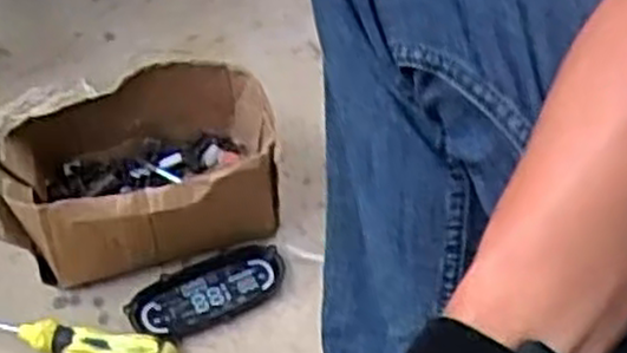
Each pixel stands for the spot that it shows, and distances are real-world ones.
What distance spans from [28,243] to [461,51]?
432mm

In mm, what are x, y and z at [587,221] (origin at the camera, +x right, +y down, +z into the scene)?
(94, 15, 313)

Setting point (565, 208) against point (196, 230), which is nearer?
point (565, 208)

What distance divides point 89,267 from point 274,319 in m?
0.154

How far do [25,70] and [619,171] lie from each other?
706mm

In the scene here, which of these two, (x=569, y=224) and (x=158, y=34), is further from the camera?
(x=158, y=34)

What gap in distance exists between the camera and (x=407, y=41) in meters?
0.402

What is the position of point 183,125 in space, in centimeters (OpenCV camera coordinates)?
(-12.0, -4.7, 83.3)

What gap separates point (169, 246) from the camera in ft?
2.438

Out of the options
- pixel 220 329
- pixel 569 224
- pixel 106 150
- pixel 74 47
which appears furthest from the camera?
pixel 74 47

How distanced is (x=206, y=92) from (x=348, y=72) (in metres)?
0.376

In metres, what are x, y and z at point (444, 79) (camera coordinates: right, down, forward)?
(0.058, -0.043, 0.401)

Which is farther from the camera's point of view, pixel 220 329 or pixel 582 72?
pixel 220 329

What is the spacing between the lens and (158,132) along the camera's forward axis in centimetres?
83.5

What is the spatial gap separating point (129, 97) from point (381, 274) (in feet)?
1.302

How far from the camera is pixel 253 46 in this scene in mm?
970

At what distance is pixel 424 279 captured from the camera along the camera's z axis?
1.463 feet

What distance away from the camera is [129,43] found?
0.947 m

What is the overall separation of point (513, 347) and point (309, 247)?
476 millimetres

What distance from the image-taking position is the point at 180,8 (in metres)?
0.977

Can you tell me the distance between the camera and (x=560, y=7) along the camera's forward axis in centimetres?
38.6

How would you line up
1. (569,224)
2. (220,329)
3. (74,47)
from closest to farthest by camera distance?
1. (569,224)
2. (220,329)
3. (74,47)

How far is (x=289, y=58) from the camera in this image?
97.2cm
